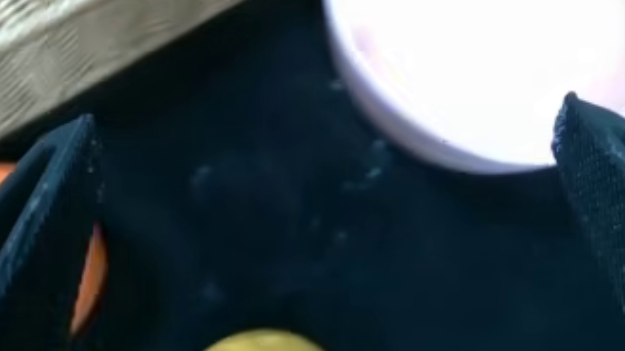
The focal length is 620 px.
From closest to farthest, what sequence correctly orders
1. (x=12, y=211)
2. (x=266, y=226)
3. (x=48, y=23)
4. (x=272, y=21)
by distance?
(x=12, y=211) < (x=48, y=23) < (x=266, y=226) < (x=272, y=21)

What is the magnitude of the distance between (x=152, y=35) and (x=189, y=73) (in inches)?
1.00

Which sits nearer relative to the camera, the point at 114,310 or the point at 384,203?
the point at 114,310

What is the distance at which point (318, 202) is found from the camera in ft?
0.945

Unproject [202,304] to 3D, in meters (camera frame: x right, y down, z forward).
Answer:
(-0.048, 0.055, 0.265)

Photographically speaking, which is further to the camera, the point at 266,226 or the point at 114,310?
the point at 266,226

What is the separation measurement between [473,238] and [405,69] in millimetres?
87

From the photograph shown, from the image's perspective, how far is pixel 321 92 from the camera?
12.05 inches

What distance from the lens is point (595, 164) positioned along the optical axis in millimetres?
108

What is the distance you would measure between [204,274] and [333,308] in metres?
0.059

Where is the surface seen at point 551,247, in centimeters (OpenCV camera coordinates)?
(11.2, 3.4, 29.7)

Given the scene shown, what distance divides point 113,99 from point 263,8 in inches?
3.58

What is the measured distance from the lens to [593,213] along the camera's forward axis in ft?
0.362

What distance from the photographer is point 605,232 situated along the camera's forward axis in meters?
0.106

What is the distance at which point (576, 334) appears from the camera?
0.935 feet

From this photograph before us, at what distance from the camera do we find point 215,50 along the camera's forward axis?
0.305 metres

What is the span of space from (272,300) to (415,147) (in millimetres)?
91

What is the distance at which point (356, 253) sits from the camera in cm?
28.3

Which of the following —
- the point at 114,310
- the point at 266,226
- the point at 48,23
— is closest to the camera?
the point at 48,23

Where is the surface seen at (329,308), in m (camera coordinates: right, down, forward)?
(0.007, 0.058, 0.273)

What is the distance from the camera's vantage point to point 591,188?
11.0 cm

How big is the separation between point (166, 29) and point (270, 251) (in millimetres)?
118

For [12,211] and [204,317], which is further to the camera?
[204,317]
